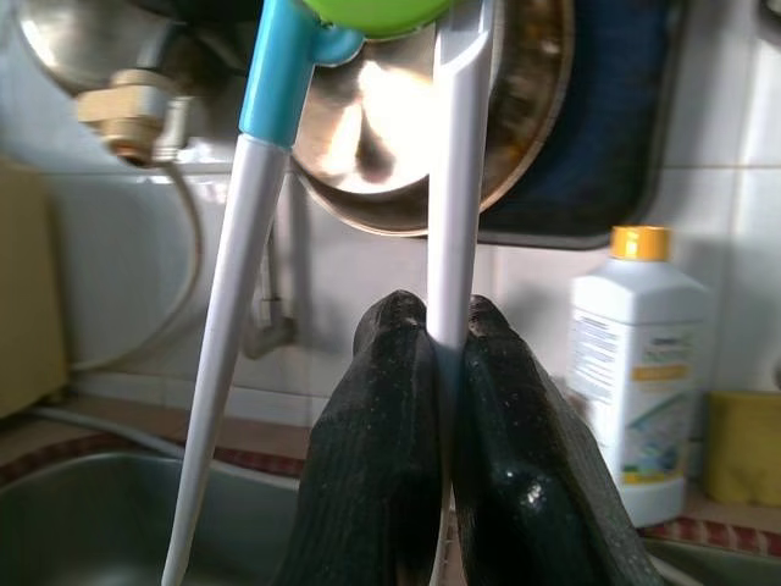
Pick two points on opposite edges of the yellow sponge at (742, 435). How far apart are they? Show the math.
Real span ≈ 9.0 cm
Opposite edges: (742, 392), (742, 502)
Span in pixels = 502 - 392 = 110 px
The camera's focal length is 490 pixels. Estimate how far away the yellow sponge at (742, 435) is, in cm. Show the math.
Depth = focal length · real span / span in pixels = 490 · 9.0 / 110 = 40.1 cm
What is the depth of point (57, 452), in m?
0.483
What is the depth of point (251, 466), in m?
0.460
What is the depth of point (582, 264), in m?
0.432
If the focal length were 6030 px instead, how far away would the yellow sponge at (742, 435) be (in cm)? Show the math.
Depth = focal length · real span / span in pixels = 6030 · 9.0 / 110 = 493.4 cm
